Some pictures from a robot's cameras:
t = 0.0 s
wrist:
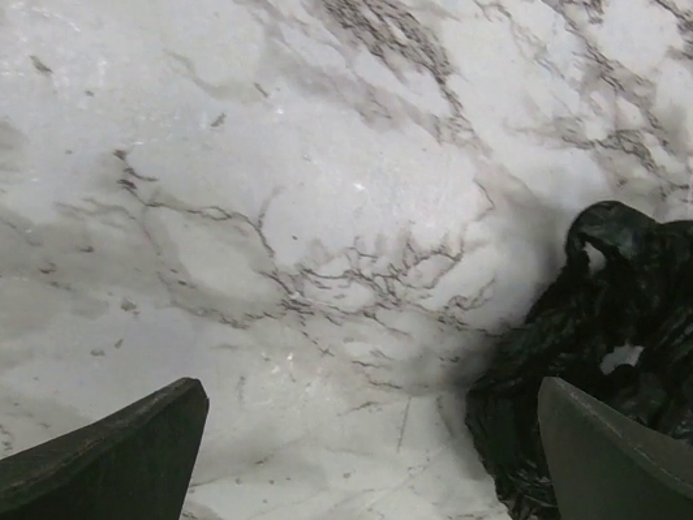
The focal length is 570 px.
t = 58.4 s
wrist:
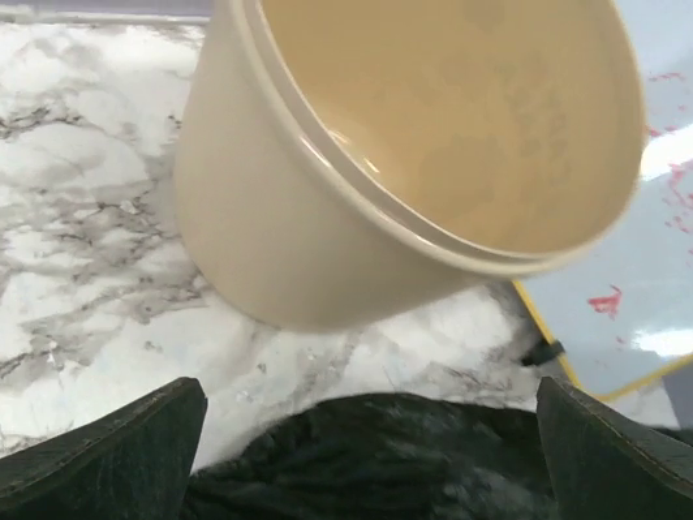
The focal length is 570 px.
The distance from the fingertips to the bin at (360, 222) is 105 mm.
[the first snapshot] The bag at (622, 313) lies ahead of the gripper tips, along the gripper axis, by 90 mm.
